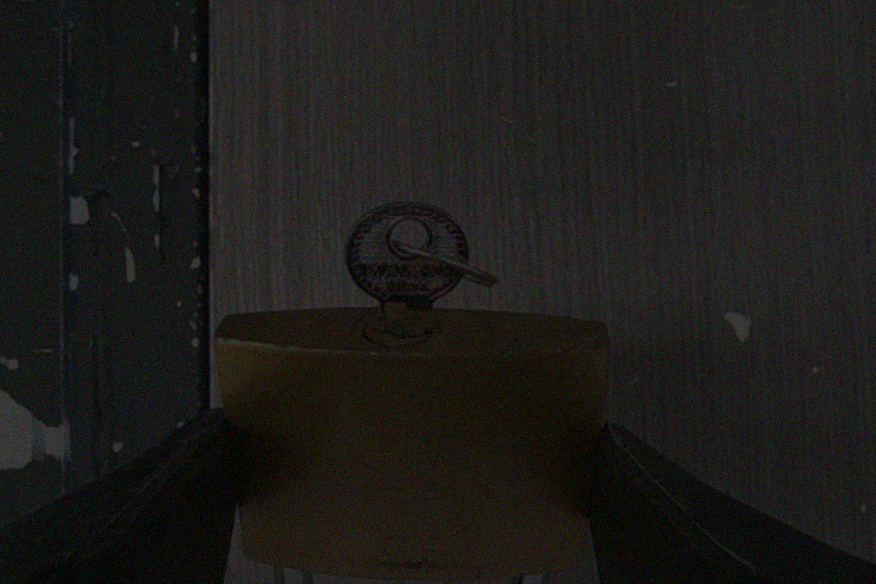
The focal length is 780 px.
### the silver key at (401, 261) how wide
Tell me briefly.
Looks like 1.9 cm.

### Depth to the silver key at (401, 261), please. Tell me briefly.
About 12.6 cm.

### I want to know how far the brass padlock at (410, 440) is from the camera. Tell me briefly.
Looks like 13.2 cm.

